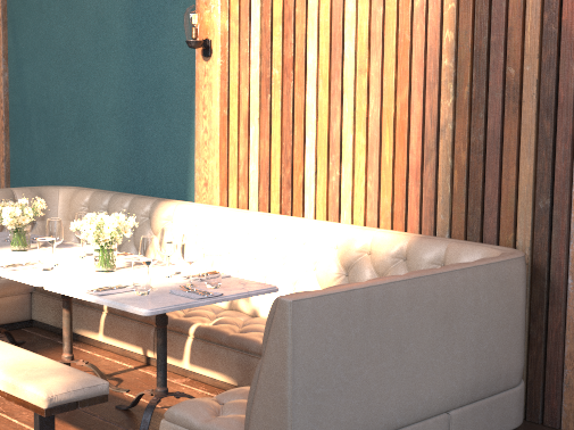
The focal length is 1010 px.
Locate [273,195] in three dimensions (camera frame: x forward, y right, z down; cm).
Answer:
(607, -8, -12)

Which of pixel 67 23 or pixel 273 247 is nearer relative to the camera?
pixel 273 247

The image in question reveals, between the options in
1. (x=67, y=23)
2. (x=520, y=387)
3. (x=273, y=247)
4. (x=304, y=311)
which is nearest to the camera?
(x=304, y=311)

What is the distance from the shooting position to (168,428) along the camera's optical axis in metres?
4.07

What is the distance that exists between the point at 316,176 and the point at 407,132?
73cm

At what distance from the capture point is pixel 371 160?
550 cm

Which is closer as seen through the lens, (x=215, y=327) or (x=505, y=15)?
(x=505, y=15)

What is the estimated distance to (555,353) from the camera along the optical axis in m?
4.77

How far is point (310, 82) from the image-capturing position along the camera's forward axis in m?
5.78

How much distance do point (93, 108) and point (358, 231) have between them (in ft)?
9.59

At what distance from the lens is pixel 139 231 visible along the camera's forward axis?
6.64m

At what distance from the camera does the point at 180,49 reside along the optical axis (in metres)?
6.70

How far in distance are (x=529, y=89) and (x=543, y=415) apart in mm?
1575

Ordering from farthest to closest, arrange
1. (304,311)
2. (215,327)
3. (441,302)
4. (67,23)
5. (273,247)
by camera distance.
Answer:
(67,23)
(273,247)
(215,327)
(441,302)
(304,311)

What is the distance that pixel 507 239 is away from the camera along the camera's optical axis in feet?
16.1

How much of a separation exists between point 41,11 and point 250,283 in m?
4.07

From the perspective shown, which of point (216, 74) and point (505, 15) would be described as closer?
point (505, 15)

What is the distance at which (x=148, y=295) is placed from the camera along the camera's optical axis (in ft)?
14.7

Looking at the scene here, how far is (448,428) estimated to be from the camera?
4.25m

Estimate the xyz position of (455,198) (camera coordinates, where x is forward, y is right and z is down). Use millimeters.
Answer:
(5112, 856, -84)

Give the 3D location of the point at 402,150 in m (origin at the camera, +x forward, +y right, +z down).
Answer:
(5.33, 0.62, -0.34)

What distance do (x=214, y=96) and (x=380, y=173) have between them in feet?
4.76

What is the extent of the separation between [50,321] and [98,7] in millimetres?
2363
